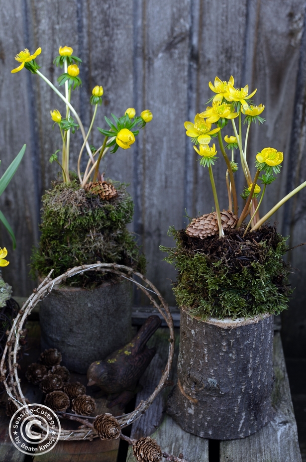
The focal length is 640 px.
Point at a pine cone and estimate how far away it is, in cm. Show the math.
Location: (211, 224)
Opposite edges: (186, 231), (237, 216)
Size in the image = √((237 - 186)² + (231 - 216)²) = 53 px
Actual size ≈ 4.4 cm
Depth = focal length · actual size / size in the image = 640 · 4.4 / 53 = 53.1 cm
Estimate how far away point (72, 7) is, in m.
0.707
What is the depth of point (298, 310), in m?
0.800
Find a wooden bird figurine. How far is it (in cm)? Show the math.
Location: (125, 365)
Opposite edges: (105, 392), (159, 319)
Size in the image = √((159 - 105)² + (392 - 319)²) = 91 px
Actual size ≈ 8.4 cm
Depth = focal length · actual size / size in the image = 640 · 8.4 / 91 = 59.1 cm
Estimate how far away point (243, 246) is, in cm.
51.8
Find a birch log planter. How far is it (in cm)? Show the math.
Location: (224, 376)
Opposite edges: (213, 438), (235, 320)
Size in the image = √((235 - 213)² + (438 - 320)²) = 120 px
Actual size ≈ 10.3 cm
Depth = focal length · actual size / size in the image = 640 · 10.3 / 120 = 54.9 cm
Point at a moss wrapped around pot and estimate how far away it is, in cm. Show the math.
Location: (231, 273)
Opposite edges: (165, 259), (287, 274)
Size in the image = √((287 - 165)² + (274 - 259)²) = 123 px
Actual size ≈ 10.2 cm
Depth = focal length · actual size / size in the image = 640 · 10.2 / 123 = 53.1 cm
